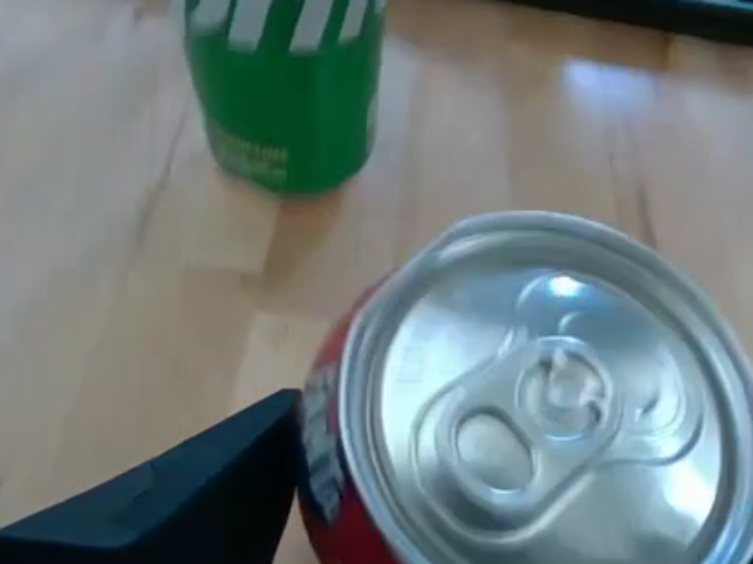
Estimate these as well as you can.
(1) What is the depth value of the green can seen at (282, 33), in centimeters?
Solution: 16.4 centimetres
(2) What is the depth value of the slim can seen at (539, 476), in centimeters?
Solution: 7.3 centimetres
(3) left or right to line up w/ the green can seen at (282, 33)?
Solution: left
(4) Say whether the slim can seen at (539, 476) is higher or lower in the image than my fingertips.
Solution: lower
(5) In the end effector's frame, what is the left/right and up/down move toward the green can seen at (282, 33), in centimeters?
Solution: left 5.2 centimetres, up 7.3 centimetres
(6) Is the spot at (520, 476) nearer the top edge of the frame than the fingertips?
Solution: no
